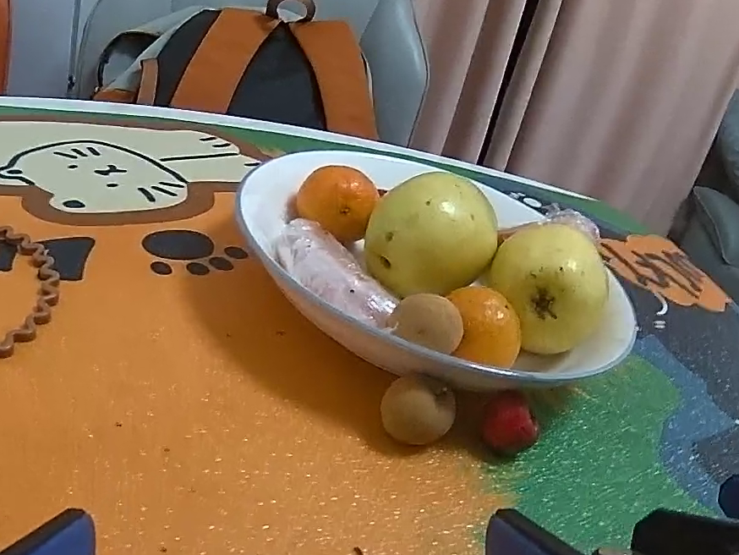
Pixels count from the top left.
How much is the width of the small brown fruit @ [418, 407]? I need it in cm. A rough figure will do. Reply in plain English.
The small brown fruit @ [418, 407] has a width of 3cm.
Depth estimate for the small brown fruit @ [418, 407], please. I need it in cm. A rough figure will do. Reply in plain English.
In this image, the depth of the small brown fruit @ [418, 407] is roughly 22cm.
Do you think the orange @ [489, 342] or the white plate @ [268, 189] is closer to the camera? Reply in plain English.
Checking the orange @ [489, 342] against the white plate @ [268, 189], the one with less depth is the orange.
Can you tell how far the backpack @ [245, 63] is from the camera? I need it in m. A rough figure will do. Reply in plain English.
The distance from the camera to the backpack @ [245, 63] is 0.70m.
